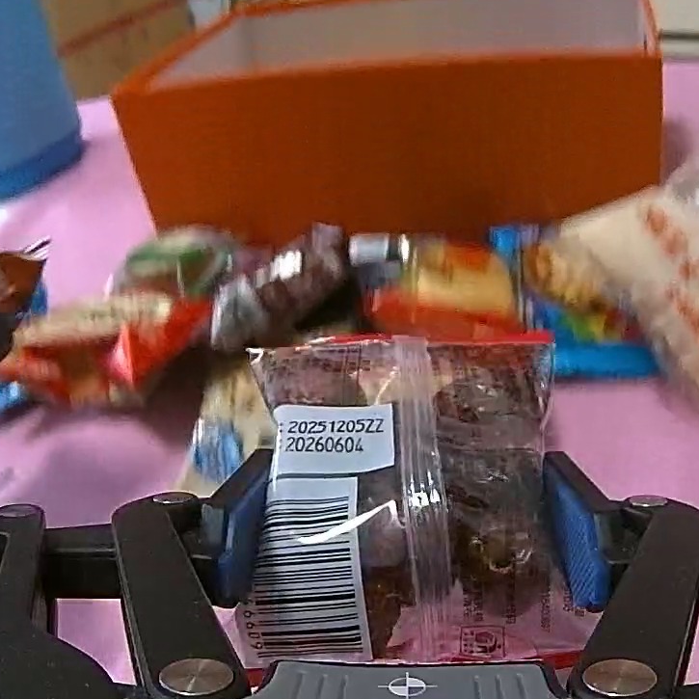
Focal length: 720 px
A vertical partition drawn in the image halfway between the red-and-orange biscuit packet at pixel (103, 352) and the dark chocolate-coloured wrapper splits the picture in two. Which part holds the dark chocolate-coloured wrapper: left or right?
Right
Is the arm less likely to bump nearby things while moving the orange box at pixel (401, 120) than while moving the dark chocolate-coloured wrapper?
No
Which side edge of the image is the red-and-orange biscuit packet at pixel (103, 352) not nearer to than the dark chocolate-coloured wrapper, right or left?
Right
If a label said the orange box at pixel (401, 120) is shorter than the dark chocolate-coloured wrapper, would the label be inaccurate?
Yes
